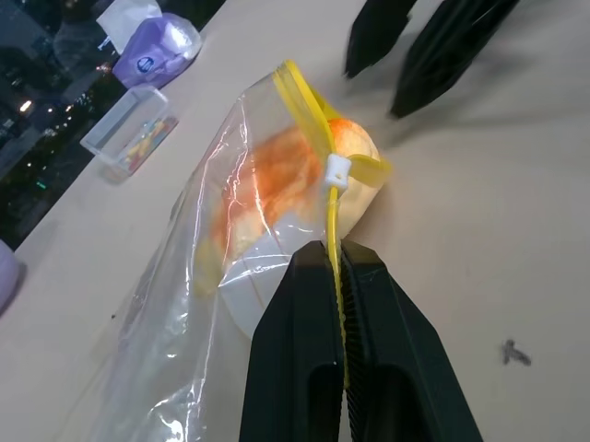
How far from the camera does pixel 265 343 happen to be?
0.07 meters

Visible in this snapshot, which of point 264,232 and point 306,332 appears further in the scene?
point 264,232

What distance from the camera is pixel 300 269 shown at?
79 millimetres

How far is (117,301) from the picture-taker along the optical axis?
0.806 ft

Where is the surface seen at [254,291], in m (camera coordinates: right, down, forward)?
(-0.015, 0.027, 0.142)

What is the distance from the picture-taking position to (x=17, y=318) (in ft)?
1.11

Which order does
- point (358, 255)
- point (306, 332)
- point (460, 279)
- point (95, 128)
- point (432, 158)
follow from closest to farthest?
point (306, 332), point (358, 255), point (460, 279), point (432, 158), point (95, 128)

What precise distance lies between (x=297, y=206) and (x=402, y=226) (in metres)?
0.05

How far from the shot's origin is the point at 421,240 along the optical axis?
14.4 cm

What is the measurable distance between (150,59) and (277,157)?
0.46 metres

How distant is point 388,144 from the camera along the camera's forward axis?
0.608 ft

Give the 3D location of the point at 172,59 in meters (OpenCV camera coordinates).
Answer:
(-0.171, -0.234, 0.515)

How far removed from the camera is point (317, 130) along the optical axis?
0.13 metres

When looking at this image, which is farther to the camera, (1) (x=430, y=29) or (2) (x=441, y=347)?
(1) (x=430, y=29)

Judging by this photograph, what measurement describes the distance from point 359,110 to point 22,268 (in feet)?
1.40

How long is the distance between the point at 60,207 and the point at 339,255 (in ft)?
1.68

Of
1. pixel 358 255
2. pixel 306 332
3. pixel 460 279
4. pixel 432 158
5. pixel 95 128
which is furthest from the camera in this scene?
pixel 95 128

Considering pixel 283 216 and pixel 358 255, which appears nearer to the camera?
pixel 358 255

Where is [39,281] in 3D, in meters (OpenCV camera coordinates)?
(-0.256, 0.059, 0.364)

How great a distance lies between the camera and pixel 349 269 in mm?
79

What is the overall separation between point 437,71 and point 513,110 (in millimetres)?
38

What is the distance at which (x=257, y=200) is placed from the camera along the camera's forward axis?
0.15 metres
